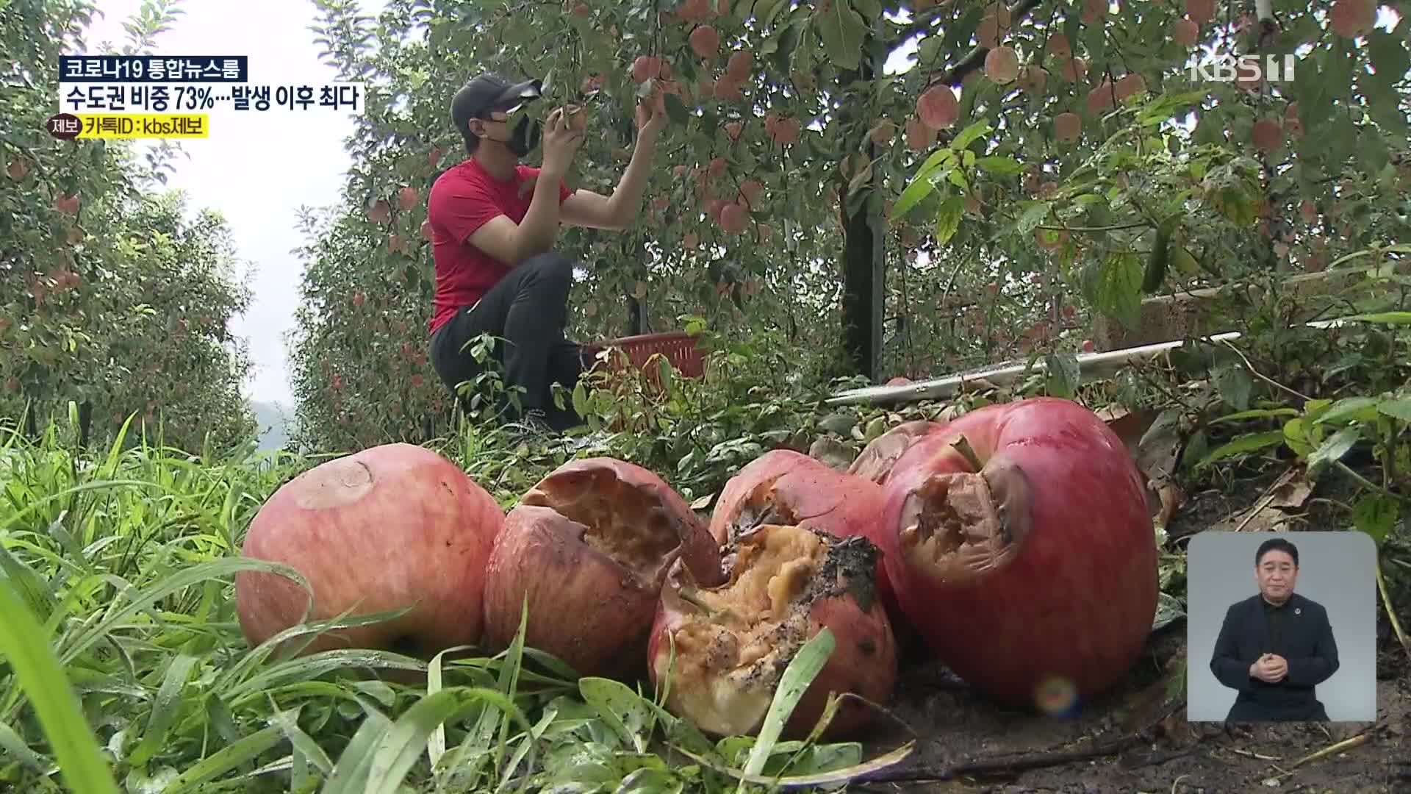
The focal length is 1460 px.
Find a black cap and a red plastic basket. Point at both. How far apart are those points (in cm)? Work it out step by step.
Black cap: at (490, 98), depth ≈ 436.4 cm
Red plastic basket: at (662, 345), depth ≈ 440.1 cm
Difference across the image ≈ 89.9 cm
Depth difference = 440.1 - 436.4 = 3.7 cm
Distance = √(difference across the image² + depth difference²) = √(89.9² + 3.7²) = 90.0 cm
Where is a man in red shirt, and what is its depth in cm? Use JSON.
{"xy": [518, 240], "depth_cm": 431.2}
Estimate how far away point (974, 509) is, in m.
2.04
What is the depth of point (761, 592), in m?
2.06
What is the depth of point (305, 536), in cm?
210.1
